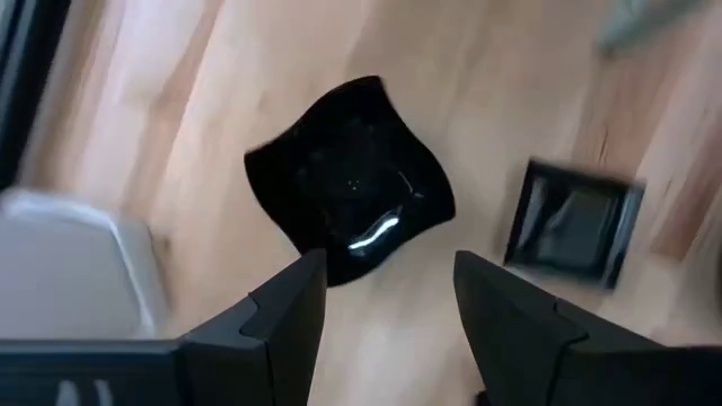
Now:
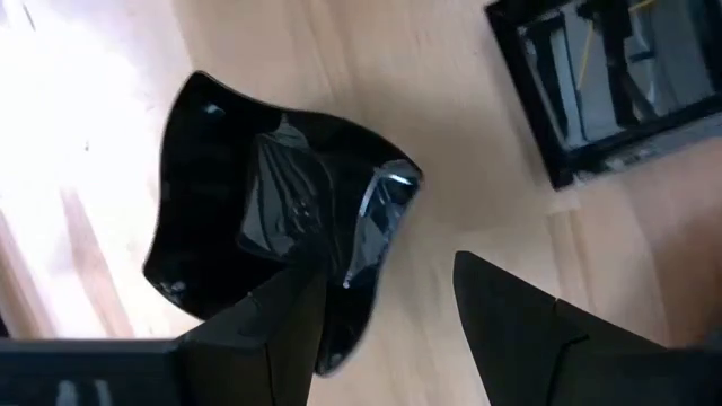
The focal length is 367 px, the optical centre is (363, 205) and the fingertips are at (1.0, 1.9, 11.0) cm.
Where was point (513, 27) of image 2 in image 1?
[534, 181]
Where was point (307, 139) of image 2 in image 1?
[390, 147]
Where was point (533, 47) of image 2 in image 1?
[533, 199]
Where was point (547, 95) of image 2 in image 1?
[527, 223]
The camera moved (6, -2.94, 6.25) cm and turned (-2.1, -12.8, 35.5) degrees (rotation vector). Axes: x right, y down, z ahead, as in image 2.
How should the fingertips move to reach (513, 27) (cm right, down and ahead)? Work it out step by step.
In image 1: (534, 181)
Lens distortion: small
With the camera's turn undone = (534, 181) rotated by (2.1, 12.8, -35.5) degrees = (584, 29)
Disparity in x = 584 - 513 = 71 px
Pixels from centre = 584 - 363 = 221 px
Depth = (focal length * move right - pixels from centre * move ahead) / disparity = (367 * 6 - 221 * 6.25) / 71 = (2202 - 1381.25) / 71 = 820.75 / 71 = 11.6 cm
Right of the camera: about 4.8 cm
Down from the camera: about -5.7 cm
From the fingertips = (right, down, depth) - fingertips = (4.8, -5.7, 11.6) - (1.0, 1.9, 11.0) = (3.8, -7.6, 0.6) cm
Is that point where the fingertips would close? no
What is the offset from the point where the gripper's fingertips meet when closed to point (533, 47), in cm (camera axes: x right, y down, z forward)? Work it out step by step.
In image 1: (533, 199)
Lens distortion: small
With the camera's turn undone = (533, 199) rotated by (2.1, 12.8, -35.5) degrees = (595, 46)
Disparity in x = 595 - 533 = 62 px
Pixels from centre = 595 - 363 = 232 px
Depth = (focal length * move right - pixels from centre * move ahead) / disparity = (367 * 6 - 232 * 6.25) / 62 = (2202 - 1450) / 62 = 752 / 62 = 12.1 cm
Right of the camera = (x - centre x) * depth / focal length = (533 - 363) * 12.1 / 367 = 5.6 cm
Down from the camera = (y - centre y) * depth / focal length = (47 - 205) * 12.1 / 367 = -5.2 cm
From the fingertips = (right, down, depth) - fingertips = (5.6, -5.2, 12.1) - (1.0, 1.9, 11.0) = (4.6, -7.1, 1.1) cm
Is that point where the fingertips would close? no
